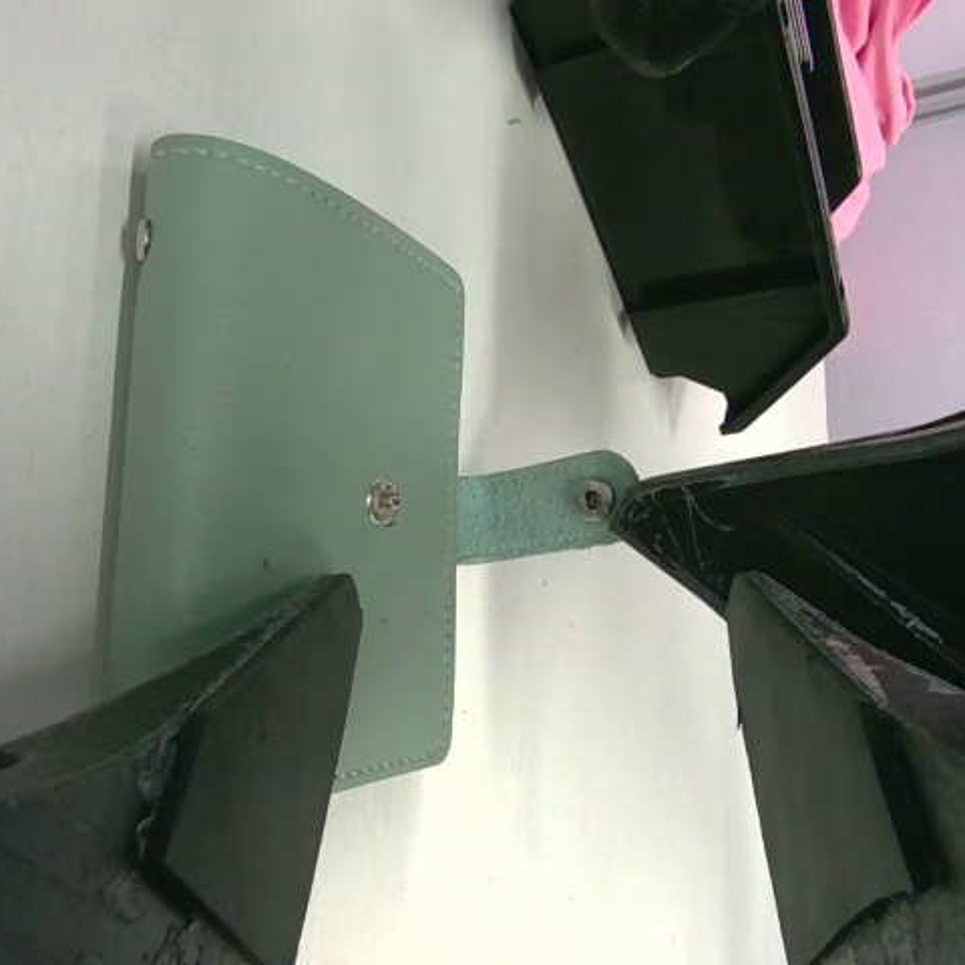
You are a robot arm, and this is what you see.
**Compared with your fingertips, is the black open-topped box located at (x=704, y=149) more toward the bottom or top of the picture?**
top

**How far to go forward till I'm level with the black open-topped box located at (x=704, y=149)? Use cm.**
17 cm

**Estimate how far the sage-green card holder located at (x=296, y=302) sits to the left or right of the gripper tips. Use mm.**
left 40 mm

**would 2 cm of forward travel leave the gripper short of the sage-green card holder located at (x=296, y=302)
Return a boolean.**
true

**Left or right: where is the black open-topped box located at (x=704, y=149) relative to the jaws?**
right

